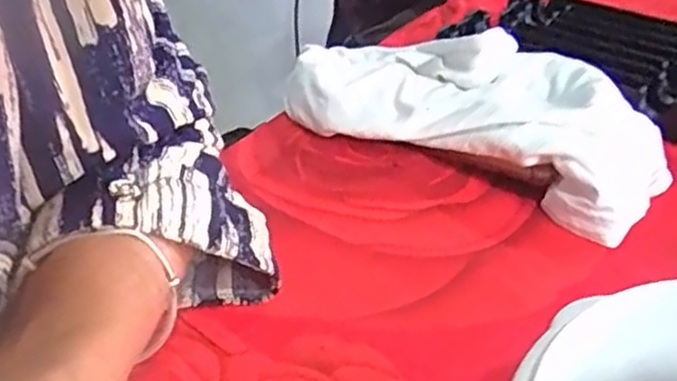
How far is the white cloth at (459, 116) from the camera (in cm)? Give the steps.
Endpoints: (310, 48), (669, 187)
True size ≈ 24.0 cm
Size in the image = √((669 - 310)² + (187 - 48)²) = 385 px
Focal length ≈ 690 px
Distance from the camera = focal length · true size / size in the image = 690 · 24.0 / 385 = 43.0 cm
